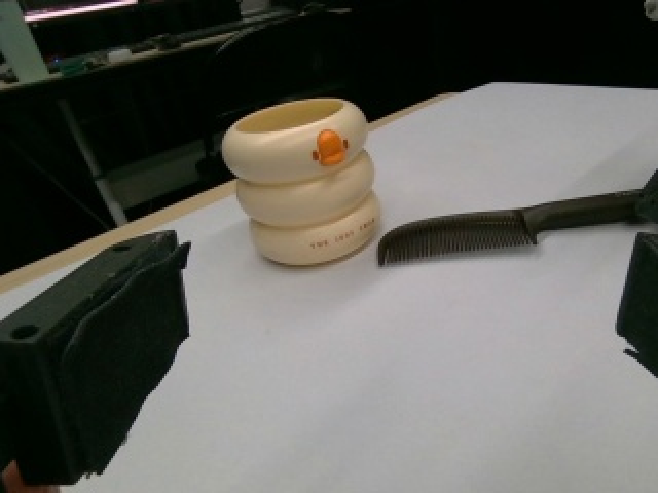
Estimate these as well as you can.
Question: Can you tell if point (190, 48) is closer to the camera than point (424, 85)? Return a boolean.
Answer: True

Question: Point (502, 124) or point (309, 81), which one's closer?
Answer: Point (502, 124).

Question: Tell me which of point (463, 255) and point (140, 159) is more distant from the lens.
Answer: Point (140, 159).

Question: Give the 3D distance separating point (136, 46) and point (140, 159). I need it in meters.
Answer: Roughly 0.51 m.

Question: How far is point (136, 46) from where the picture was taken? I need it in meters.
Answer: Roughly 1.25 m.

